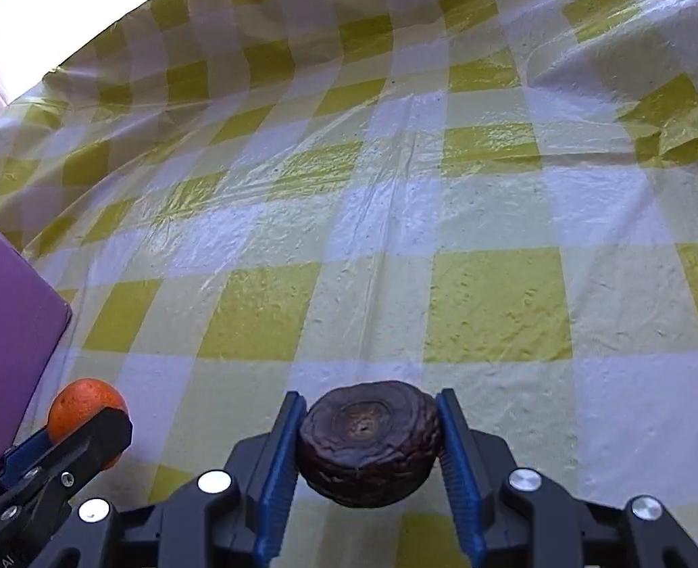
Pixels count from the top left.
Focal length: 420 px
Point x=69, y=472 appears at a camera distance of 4in.
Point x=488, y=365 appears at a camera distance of 6in.
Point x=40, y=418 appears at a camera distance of 8in.
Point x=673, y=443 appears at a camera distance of 4in.
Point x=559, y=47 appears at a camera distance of 9in.
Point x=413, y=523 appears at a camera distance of 5in.
